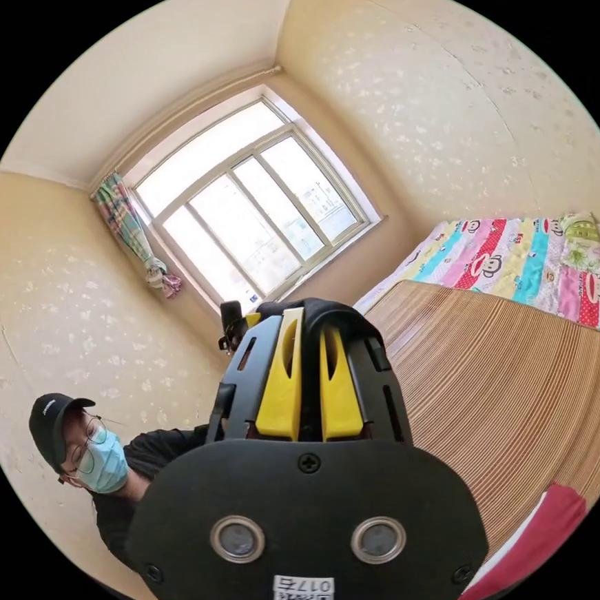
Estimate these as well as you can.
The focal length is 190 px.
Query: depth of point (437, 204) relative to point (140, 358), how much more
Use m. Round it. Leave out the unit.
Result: 0.5
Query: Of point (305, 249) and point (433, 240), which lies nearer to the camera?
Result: point (433, 240)
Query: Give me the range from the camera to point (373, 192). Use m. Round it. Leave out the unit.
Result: 1.8
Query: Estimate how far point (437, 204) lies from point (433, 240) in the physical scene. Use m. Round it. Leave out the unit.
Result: 0.4
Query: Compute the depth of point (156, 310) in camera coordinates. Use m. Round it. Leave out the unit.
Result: 1.4
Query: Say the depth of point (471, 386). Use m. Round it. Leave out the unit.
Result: 0.4
